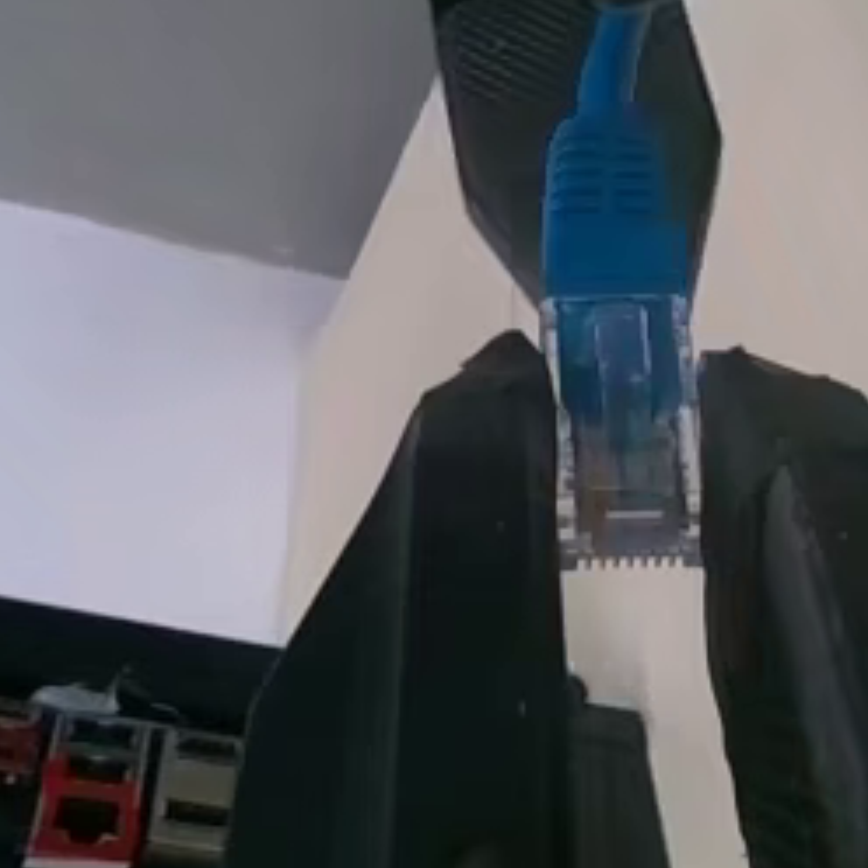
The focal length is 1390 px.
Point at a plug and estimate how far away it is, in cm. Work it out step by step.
Pixel: (617, 376)
Endpoints: (543, 338), (687, 332)
Apparent size = sqrt((687 - 543)^2 + (338 - 332)^2) = 144 px
Real size ≈ 1.0 cm
Depth = focal length * real size / apparent size = 1390 * 1.0 / 144 = 9.7 cm
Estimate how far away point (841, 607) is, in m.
0.07
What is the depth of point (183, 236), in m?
0.90
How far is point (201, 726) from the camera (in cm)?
27.9
